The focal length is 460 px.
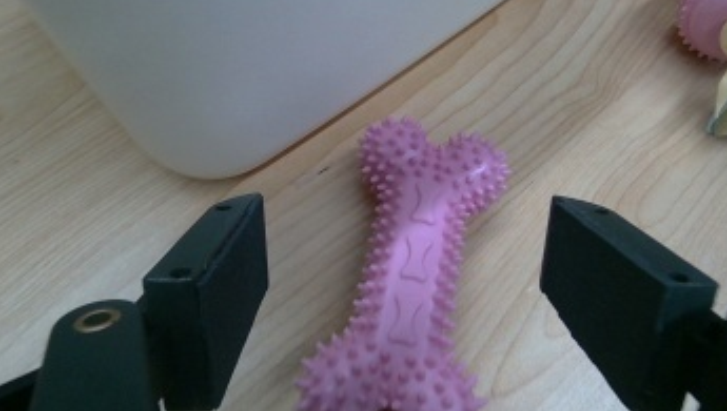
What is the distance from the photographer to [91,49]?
121 mm

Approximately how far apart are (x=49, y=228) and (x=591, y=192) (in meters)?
0.222

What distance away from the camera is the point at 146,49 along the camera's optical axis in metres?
0.119

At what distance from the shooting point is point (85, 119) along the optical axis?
198mm

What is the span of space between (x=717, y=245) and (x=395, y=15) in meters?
0.163

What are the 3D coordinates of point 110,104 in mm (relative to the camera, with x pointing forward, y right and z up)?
(155, -86, 35)

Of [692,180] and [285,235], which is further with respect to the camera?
[692,180]

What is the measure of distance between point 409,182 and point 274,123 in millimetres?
54

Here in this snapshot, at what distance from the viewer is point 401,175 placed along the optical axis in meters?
0.165

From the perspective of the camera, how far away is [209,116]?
14.9cm

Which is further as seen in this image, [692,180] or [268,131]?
[692,180]

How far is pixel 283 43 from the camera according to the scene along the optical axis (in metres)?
0.139

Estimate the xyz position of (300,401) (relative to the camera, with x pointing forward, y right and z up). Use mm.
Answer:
(150, -21, -64)

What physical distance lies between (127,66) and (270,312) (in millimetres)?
94

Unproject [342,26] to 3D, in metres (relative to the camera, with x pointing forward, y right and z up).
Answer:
(0.152, -0.007, 0.060)

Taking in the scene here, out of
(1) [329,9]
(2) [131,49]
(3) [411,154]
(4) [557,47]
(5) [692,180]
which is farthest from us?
(4) [557,47]

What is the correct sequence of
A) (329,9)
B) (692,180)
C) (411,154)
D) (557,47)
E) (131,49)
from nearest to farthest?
1. (131,49)
2. (329,9)
3. (411,154)
4. (692,180)
5. (557,47)

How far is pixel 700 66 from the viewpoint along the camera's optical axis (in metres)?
0.234

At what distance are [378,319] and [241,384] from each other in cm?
5.5

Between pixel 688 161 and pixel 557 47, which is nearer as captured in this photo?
pixel 688 161

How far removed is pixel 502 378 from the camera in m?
0.163

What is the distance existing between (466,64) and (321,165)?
9.2 centimetres

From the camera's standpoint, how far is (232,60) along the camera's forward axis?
133 mm
